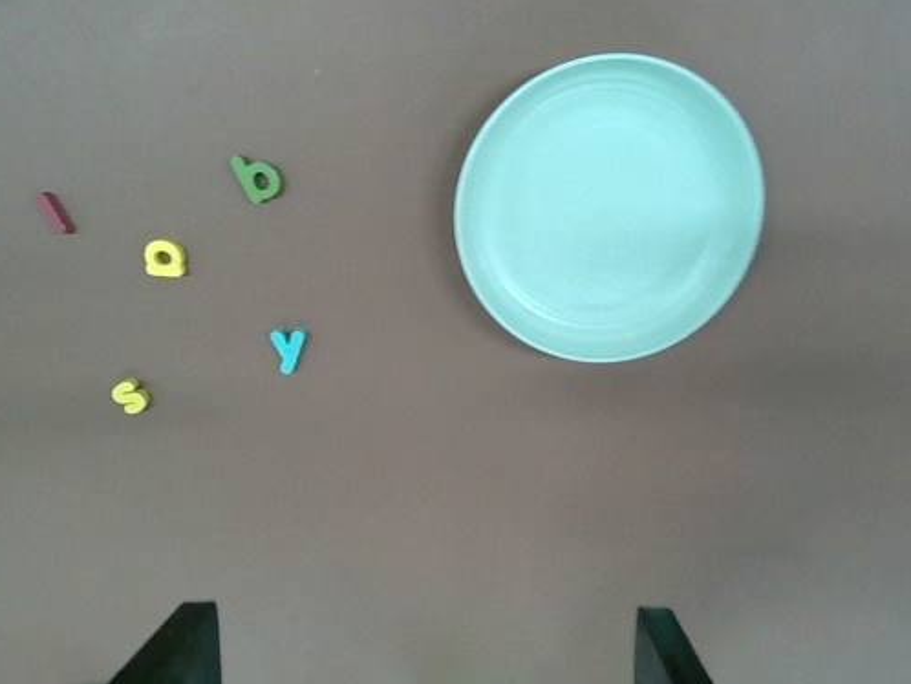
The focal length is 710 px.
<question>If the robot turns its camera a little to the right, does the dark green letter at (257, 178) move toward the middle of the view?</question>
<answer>no</answer>
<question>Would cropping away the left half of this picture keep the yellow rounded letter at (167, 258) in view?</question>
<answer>no</answer>
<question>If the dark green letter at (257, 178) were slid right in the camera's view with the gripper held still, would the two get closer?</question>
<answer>yes</answer>
